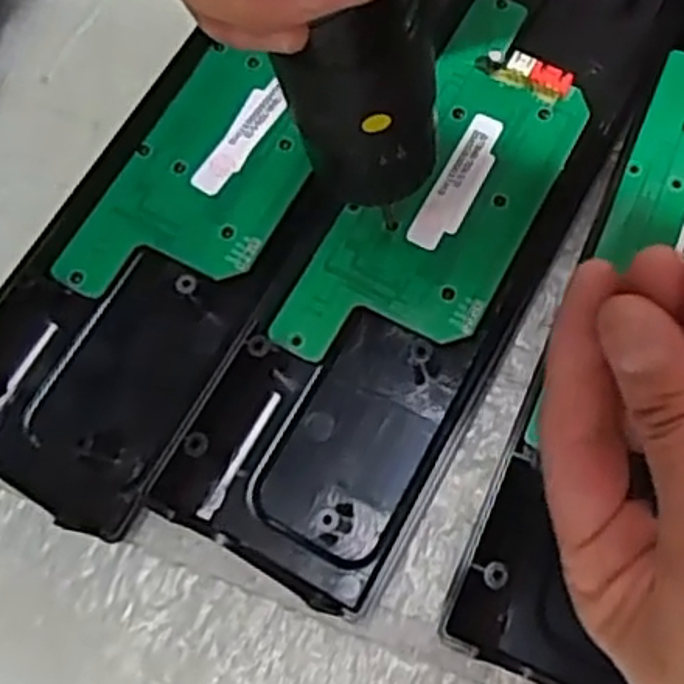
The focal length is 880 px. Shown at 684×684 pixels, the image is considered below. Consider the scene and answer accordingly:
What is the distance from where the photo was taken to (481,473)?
263mm

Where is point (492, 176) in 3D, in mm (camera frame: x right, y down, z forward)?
(47, -52, 271)

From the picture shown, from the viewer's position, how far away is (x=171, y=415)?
27.9cm

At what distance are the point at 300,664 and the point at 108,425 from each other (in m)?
0.088

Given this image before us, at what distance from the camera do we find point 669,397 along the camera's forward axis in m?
0.168

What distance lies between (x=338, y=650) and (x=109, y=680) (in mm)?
60

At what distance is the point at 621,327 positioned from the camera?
0.172 metres

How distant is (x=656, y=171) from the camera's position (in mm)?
262

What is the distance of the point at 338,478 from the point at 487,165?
0.104 meters

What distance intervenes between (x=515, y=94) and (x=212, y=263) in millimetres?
111

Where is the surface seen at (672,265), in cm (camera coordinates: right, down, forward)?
(6.7, -1.5, 17.2)

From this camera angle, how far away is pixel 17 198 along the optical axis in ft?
1.009

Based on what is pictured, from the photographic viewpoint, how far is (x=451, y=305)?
26.3cm

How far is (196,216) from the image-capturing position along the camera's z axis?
28.2 centimetres

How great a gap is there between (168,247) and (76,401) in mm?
52

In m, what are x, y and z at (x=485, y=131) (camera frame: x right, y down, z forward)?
(0.046, -0.068, 0.275)

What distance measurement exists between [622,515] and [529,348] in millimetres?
84

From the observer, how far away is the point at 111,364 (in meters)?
0.285
